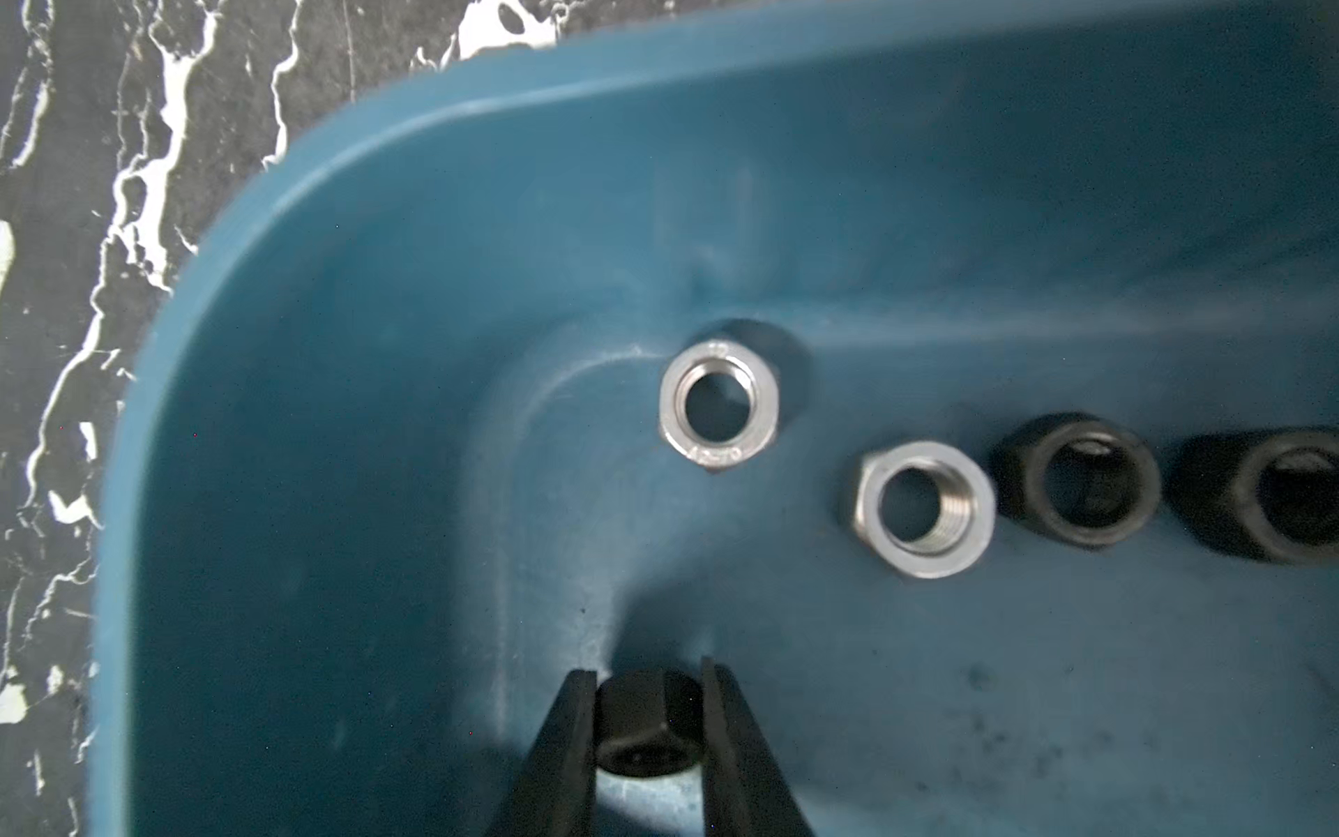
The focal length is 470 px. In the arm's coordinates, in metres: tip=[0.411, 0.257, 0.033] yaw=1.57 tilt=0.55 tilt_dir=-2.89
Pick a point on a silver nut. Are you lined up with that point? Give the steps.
Silver nut: at (946, 550)
Where the gripper would land: (652, 691)
Gap right in the image ≈ 0.055 m
Gap up in the image ≈ 0.028 m
Image right, in the arm's axes = (cos(yaw), sin(yaw)) = (cos(1.57), sin(1.57)) = (0.001, 1.000)
Image up, in the arm's axes = (-sin(yaw), cos(yaw)) = (-1.000, 0.001)
Move = gap right × image right + gap up × image up = 0.055 × (0.001, 1.000) + 0.028 × (-1.000, 0.001) = (-0.028, 0.055) m
Goal = tip + move = (0.411, 0.257) + (-0.028, 0.055) = (0.383, 0.312) m
Length of the move = √((-0.028)² + 0.055²) = 0.062 m
Lined up (within 0.02 m)? 0.062 ≥ 0.02, so no
